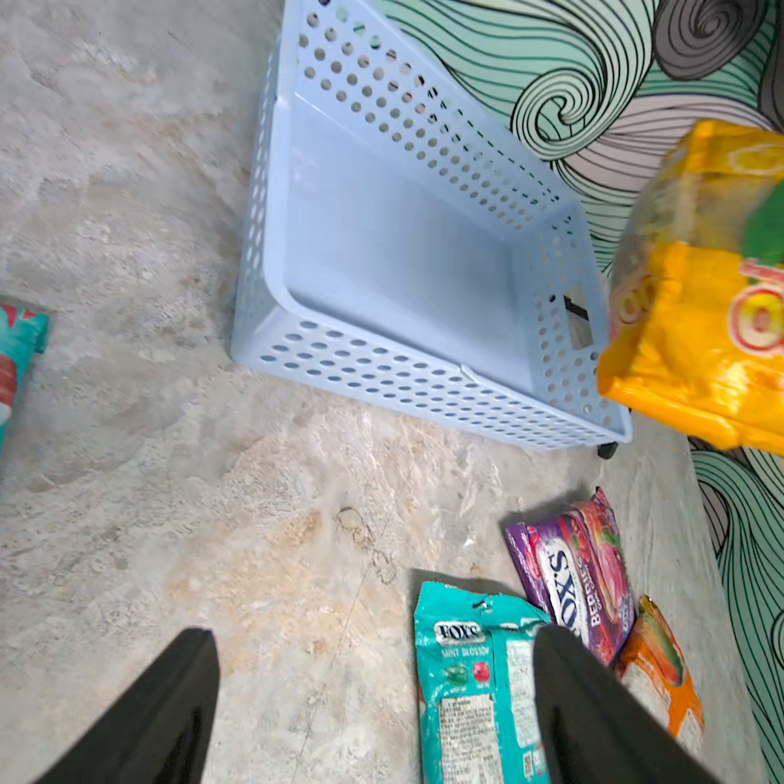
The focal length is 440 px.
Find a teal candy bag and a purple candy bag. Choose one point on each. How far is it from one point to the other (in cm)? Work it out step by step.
Teal candy bag: pixel (475, 632), depth ≈ 30.3 cm
Purple candy bag: pixel (567, 551), depth ≈ 37.2 cm
Offset in the image plane ≈ 9.8 cm
Depth offset = 37.2 - 30.3 = 6.9 cm
Total distance = sqrt(offset in the image plane^2 + depth offset^2) = sqrt(9.8^2 + 6.9^2) = 12.0 cm
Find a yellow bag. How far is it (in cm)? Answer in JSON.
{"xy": [767, 349], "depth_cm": 18.6}
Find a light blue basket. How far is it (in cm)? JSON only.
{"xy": [419, 279], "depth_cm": 38.7}
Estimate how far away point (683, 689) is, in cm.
41.0
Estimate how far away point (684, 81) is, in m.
0.487
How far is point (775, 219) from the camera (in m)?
0.195
